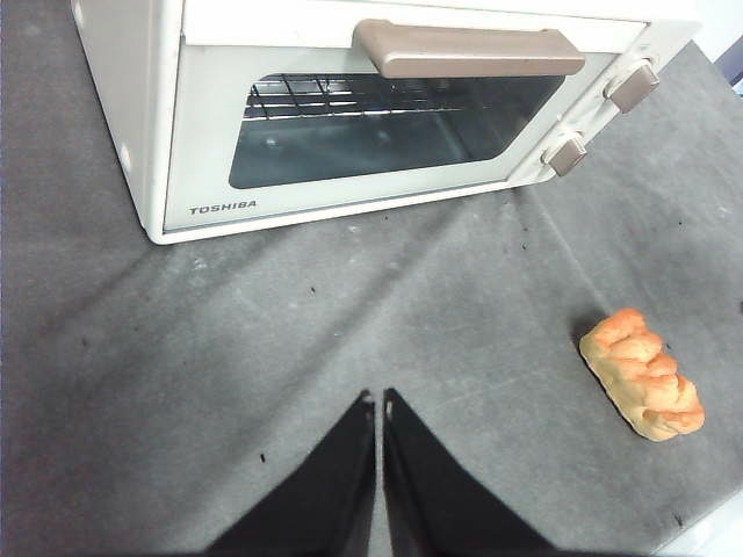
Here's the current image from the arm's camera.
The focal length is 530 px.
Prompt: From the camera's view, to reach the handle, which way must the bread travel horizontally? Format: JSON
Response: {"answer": "left"}

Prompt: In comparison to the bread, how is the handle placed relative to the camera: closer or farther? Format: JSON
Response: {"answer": "closer"}

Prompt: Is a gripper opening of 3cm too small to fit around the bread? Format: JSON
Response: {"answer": true}

